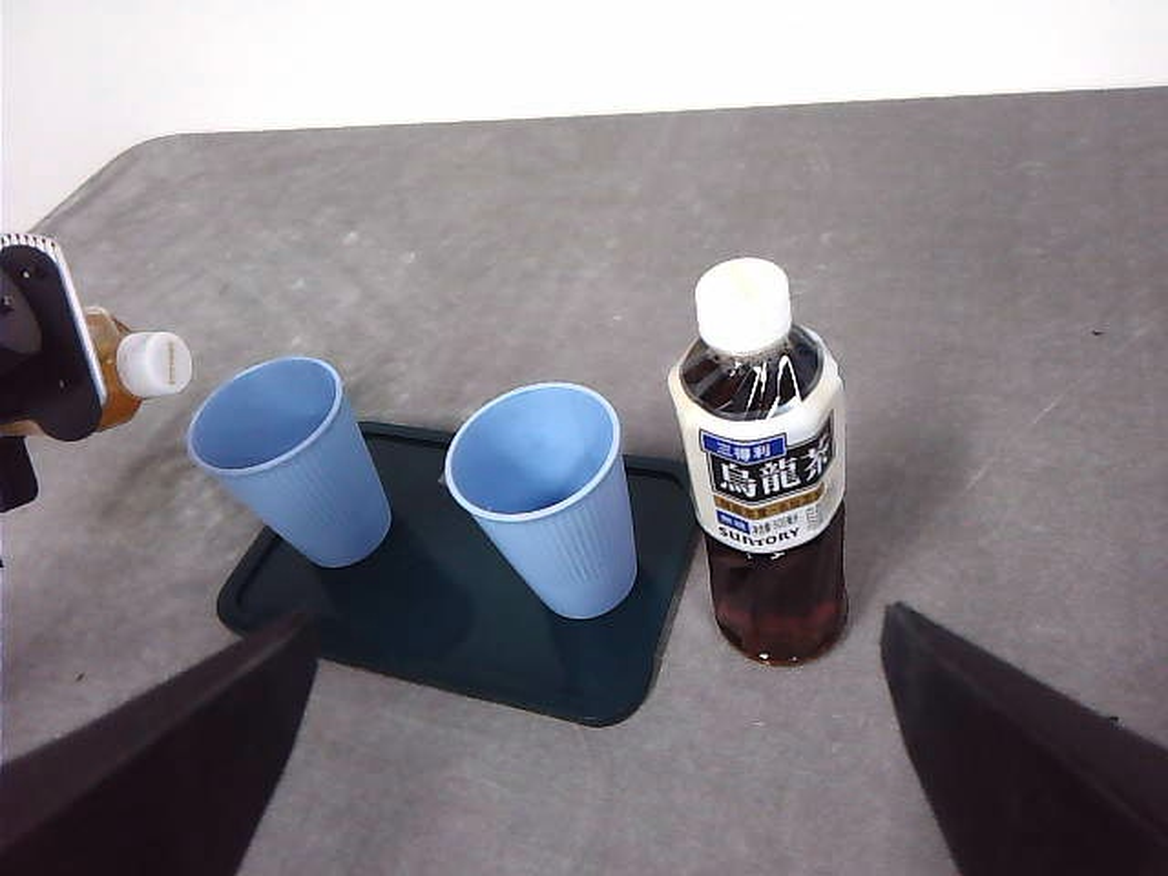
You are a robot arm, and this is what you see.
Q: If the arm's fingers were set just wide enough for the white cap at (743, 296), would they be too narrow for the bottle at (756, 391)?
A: Yes
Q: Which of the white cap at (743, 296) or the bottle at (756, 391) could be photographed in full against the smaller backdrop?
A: The white cap
